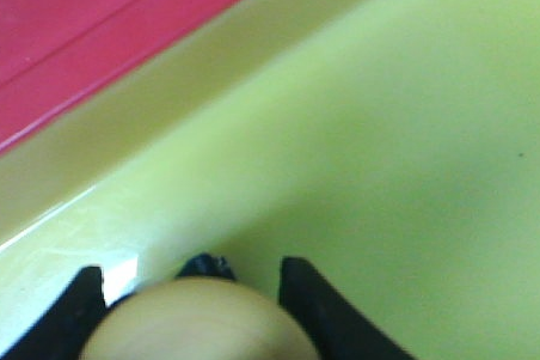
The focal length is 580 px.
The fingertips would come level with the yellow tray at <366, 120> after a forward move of 7 centimetres.
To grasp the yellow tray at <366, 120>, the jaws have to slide right.
